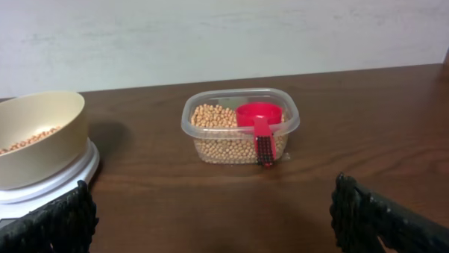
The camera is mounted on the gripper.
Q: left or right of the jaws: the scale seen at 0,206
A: left
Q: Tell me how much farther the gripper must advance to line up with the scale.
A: 15.2 cm
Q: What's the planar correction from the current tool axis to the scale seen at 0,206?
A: 25.9 cm left, then 15.2 cm down
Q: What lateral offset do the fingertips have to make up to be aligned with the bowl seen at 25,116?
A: 28.8 cm left
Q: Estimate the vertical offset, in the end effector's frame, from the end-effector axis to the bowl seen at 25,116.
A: 8.1 cm down
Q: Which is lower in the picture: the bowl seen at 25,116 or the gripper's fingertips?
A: the gripper's fingertips
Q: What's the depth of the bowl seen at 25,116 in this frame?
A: 37.6 cm
